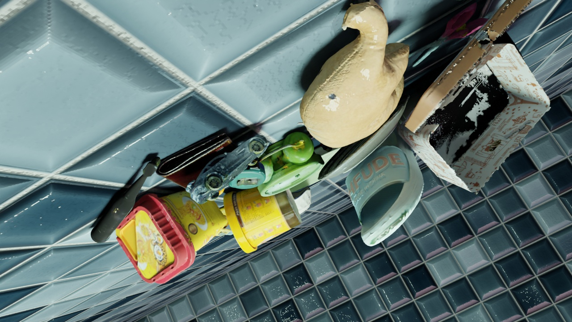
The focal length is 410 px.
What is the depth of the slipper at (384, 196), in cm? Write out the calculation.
Edges: (394, 132), (369, 246)
Real span parallel to the image plane ≈ 17.2 cm
Span in pixels = √((394 - 369)² + (246 - 132)²) = 117 px
Depth = focal length · real span / span in pixels = 410 · 17.2 / 117 = 60.3 cm
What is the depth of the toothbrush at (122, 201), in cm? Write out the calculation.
Edges: (159, 158), (93, 241)
Real span parallel to the image plane ≈ 13.4 cm
Span in pixels = √((159 - 93)² + (241 - 158)²) = 106 px
Depth = focal length · real span / span in pixels = 410 · 13.4 / 106 = 51.8 cm
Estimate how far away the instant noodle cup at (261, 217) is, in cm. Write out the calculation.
Edges: (229, 226), (295, 201)
Real span parallel to the image plane ≈ 13.2 cm
Span in pixels = √((295 - 229)² + (226 - 201)²) = 71 px
Depth = focal length · real span / span in pixels = 410 · 13.2 / 71 = 76.2 cm
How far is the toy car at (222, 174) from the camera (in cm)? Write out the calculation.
Edges: (192, 198), (260, 135)
Real span parallel to the image plane ≈ 11.7 cm
Span in pixels = √((260 - 192)² + (198 - 135)²) = 93 px
Depth = focal length · real span / span in pixels = 410 · 11.7 / 93 = 51.6 cm
